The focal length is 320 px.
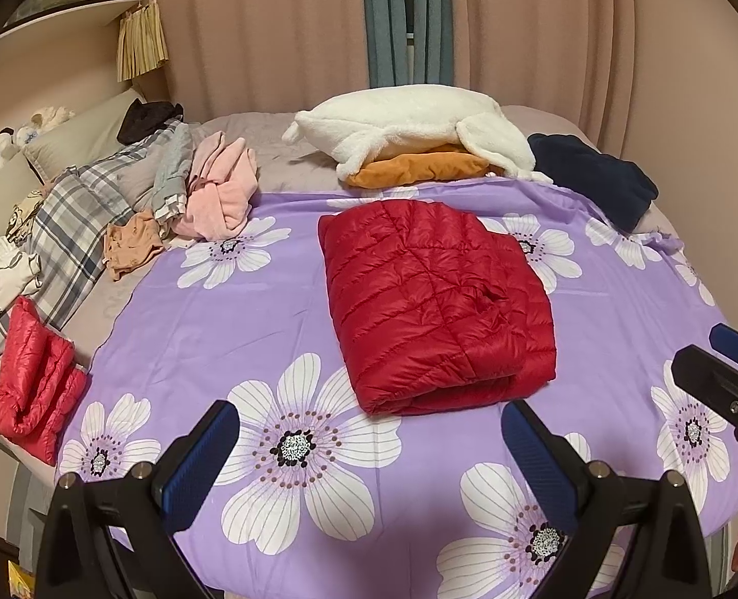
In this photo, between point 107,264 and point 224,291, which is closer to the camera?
point 224,291

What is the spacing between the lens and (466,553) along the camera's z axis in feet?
0.734

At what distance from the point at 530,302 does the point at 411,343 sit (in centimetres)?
19.2

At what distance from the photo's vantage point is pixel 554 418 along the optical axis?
318 millimetres

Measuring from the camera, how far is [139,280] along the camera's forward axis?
23.00 inches

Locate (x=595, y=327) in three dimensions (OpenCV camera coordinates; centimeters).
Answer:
(35.8, 4.0, 40.6)

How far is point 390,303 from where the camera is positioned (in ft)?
1.061

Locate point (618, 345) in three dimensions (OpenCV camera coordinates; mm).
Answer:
(387, 67, 373)

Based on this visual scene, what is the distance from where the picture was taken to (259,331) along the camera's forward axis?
0.457 metres

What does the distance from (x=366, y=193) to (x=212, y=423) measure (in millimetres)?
635

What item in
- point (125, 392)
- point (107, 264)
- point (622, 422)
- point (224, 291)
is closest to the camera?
point (622, 422)

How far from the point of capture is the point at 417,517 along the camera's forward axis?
0.259m

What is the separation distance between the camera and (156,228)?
690 mm

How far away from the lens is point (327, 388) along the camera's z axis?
1.243 ft

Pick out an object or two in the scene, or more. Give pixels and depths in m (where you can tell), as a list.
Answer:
- small folded bright-red puffer garment (33, 376)
- purple flowered sheet (251, 312): 0.487 m

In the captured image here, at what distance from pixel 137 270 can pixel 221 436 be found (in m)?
0.742

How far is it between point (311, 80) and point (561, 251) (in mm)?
1224

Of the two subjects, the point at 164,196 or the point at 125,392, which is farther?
the point at 164,196
